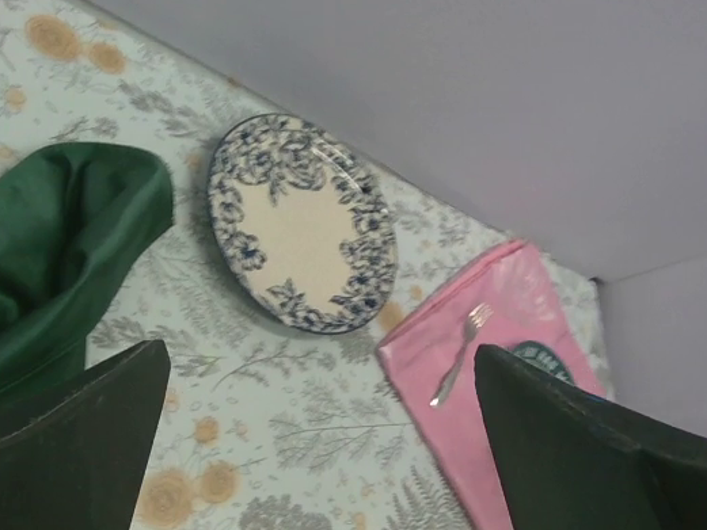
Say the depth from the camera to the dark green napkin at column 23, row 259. about 30.8 centimeters
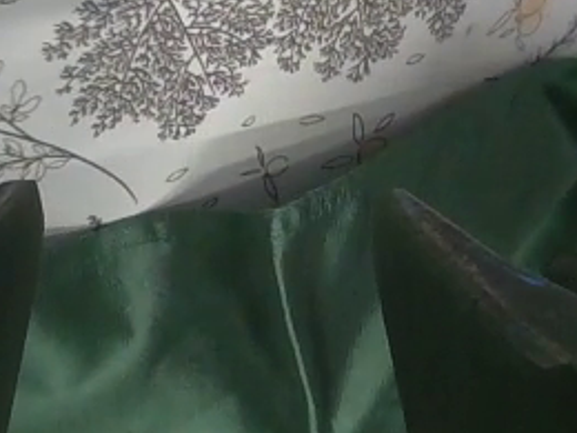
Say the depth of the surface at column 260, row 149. about 21.6 centimeters
